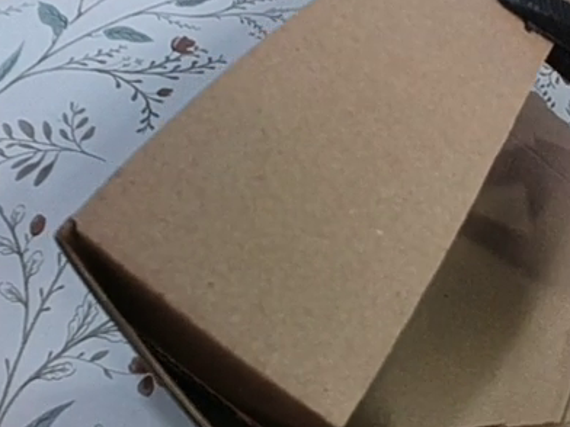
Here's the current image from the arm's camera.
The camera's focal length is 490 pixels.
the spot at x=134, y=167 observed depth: 72mm
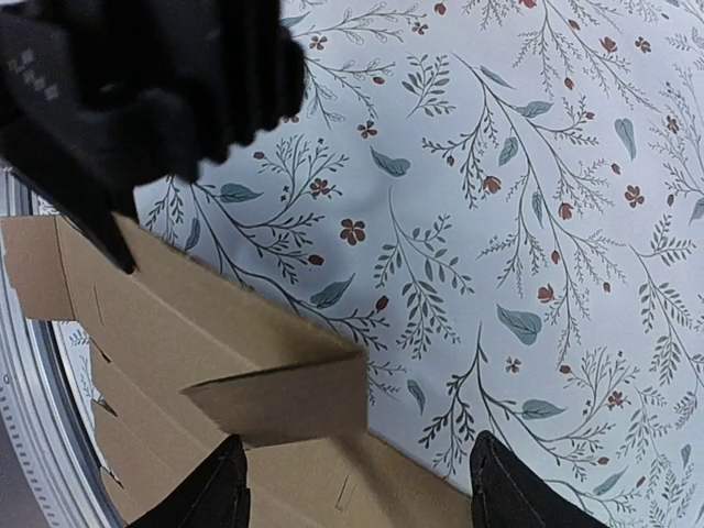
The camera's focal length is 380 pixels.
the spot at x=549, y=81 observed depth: 222mm
